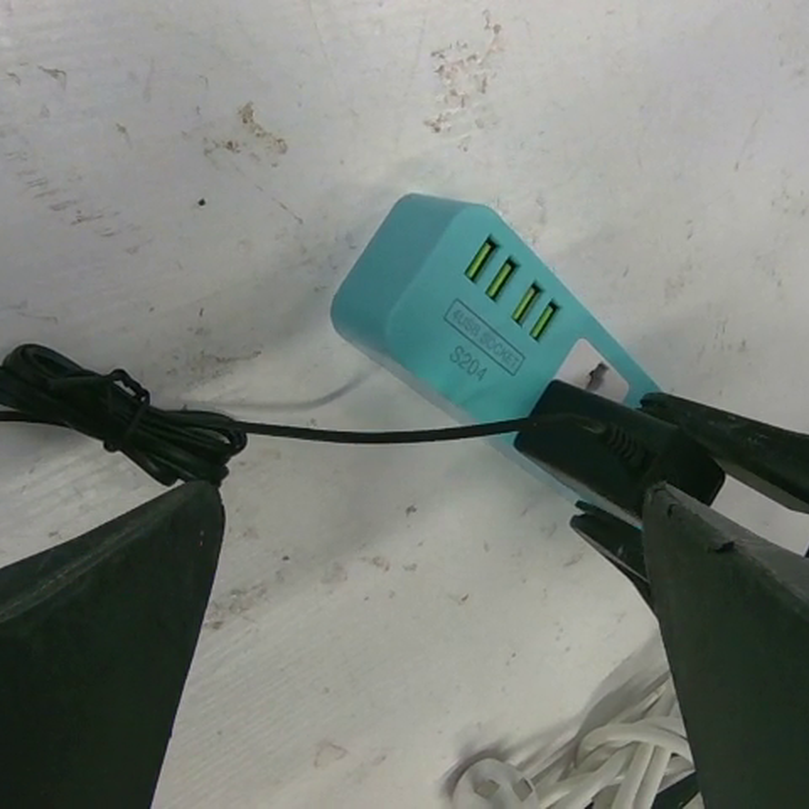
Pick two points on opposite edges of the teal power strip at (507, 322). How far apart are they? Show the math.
Real span ≈ 5.0 cm
Endpoints: (445, 408), (547, 267)
Apparent span = sqrt((547 - 445)^2 + (408 - 267)^2) = 174 px
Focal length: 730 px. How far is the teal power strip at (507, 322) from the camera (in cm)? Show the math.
Depth = focal length * real span / apparent span = 730 * 5.0 / 174 = 21.0 cm
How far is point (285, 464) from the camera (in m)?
0.218
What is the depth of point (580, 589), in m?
0.317
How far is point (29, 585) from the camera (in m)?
0.090
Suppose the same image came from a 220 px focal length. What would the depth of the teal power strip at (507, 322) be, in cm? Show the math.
Depth = focal length * real span / apparent span = 220 * 5.0 / 174 = 6.3 cm
